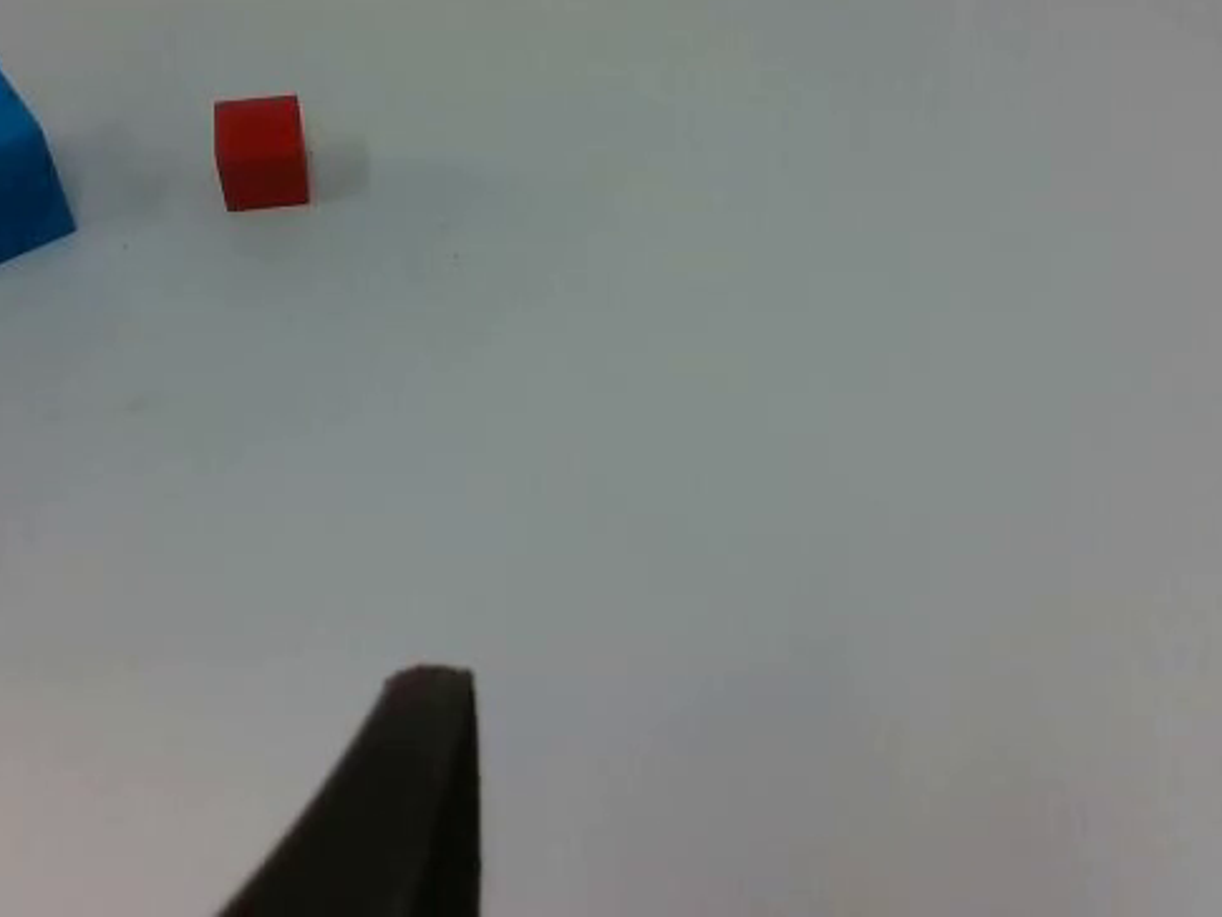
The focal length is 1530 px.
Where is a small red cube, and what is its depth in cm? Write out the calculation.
Position in the image: (258, 129)
Edges: (254, 98), (266, 208)
Size in pixels = √((266 - 254)² + (208 - 98)²) = 111 px
Physical size ≈ 3.9 cm
Distance from the camera = focal length × physical size / size in pixels = 1530 × 3.9 / 111 = 53.8 cm
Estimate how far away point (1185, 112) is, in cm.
59.0
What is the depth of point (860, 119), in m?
0.58
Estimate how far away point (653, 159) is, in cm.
57.0
